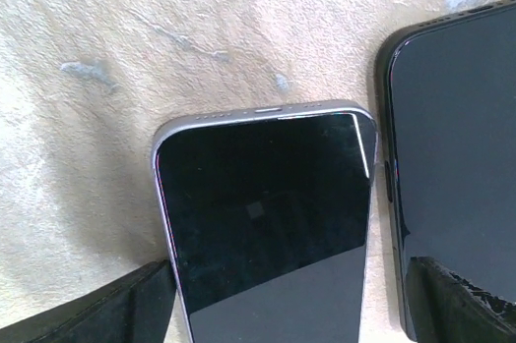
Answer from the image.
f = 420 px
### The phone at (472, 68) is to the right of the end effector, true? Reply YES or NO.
YES

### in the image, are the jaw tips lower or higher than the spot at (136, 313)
higher

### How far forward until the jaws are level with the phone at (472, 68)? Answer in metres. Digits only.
0.039

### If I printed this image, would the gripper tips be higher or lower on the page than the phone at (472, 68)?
lower

